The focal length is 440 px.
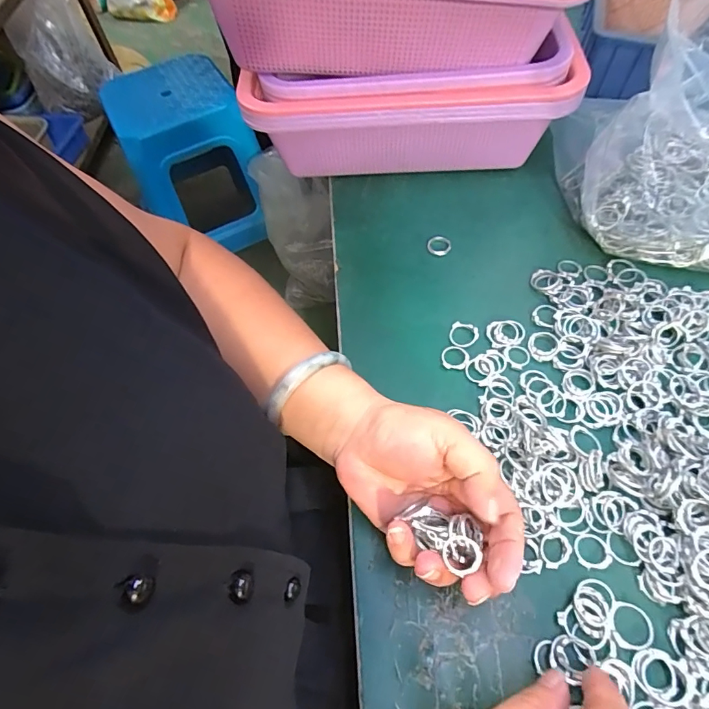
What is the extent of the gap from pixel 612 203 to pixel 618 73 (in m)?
0.227

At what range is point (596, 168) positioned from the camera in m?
0.368

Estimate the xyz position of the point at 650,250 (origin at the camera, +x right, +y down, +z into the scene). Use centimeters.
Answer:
(24.8, -8.7, 36.7)

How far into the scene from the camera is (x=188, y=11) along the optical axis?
80.64 inches

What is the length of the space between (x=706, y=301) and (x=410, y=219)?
0.827 ft

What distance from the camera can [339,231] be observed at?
416 mm

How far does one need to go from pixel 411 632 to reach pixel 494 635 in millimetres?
47

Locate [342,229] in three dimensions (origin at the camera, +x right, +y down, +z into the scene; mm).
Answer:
(-11, -119, 417)

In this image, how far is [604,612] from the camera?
24.6 centimetres

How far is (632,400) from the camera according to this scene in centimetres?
31.0

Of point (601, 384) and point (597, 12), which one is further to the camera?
point (597, 12)

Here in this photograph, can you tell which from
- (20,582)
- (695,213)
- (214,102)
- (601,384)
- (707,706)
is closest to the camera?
(20,582)

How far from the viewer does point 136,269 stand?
0.231 m

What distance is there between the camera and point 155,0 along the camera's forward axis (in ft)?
6.751

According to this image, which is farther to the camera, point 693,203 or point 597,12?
point 597,12

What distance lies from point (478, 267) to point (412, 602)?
0.887 ft

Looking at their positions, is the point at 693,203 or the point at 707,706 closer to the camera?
the point at 707,706

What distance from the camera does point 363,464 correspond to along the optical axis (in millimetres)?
250

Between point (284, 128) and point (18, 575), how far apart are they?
366 millimetres

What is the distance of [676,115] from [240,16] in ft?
1.243

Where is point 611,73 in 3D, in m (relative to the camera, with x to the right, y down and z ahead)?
(0.289, -0.316, 0.494)

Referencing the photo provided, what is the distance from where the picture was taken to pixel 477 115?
0.367 m

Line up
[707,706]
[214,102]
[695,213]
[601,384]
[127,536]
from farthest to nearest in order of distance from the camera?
[214,102] > [695,213] > [601,384] > [707,706] > [127,536]
